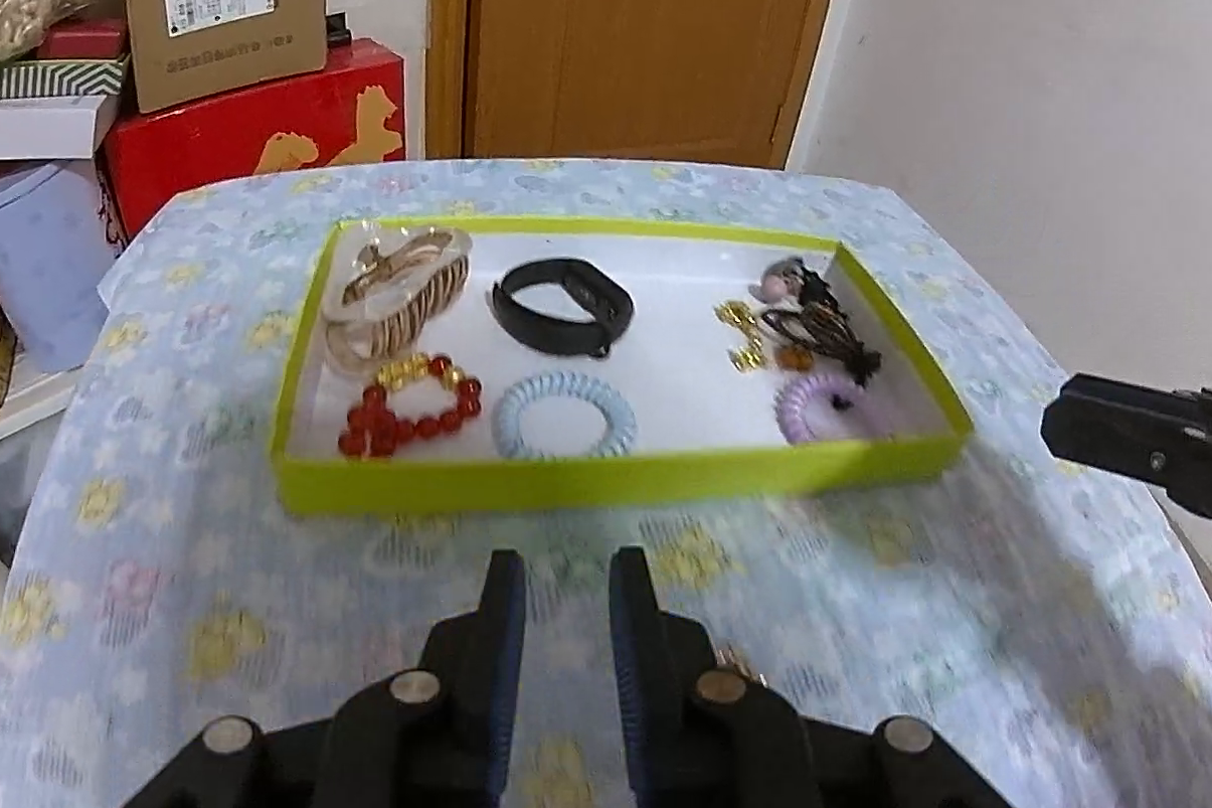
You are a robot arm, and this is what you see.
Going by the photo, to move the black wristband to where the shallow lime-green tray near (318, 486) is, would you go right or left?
left

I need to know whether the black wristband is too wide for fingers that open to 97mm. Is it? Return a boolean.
false

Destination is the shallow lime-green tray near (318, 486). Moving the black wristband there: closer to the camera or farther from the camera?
closer

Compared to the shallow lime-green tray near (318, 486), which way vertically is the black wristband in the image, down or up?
up

